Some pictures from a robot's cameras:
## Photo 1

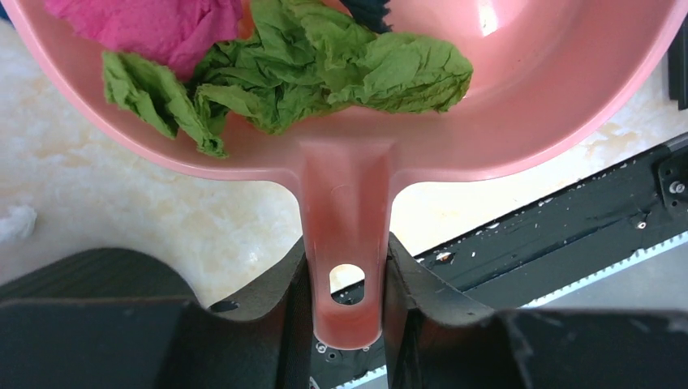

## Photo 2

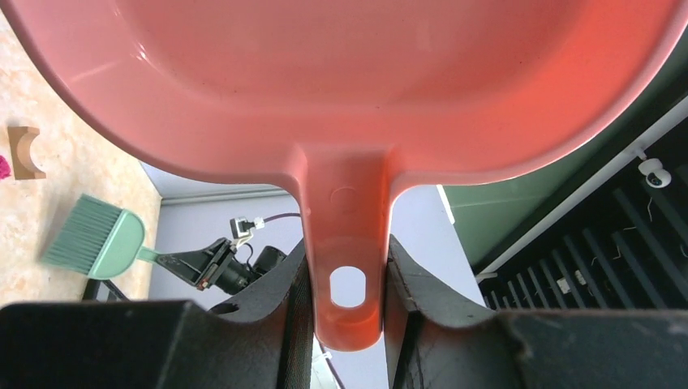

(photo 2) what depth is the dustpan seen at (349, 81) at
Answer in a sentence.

It's about 11.0 centimetres away.

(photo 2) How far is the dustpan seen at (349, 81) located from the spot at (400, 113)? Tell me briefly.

Roughly 1.9 centimetres.

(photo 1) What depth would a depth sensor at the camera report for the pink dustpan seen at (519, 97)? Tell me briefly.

10.3 centimetres.

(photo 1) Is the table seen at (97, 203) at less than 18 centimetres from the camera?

No.

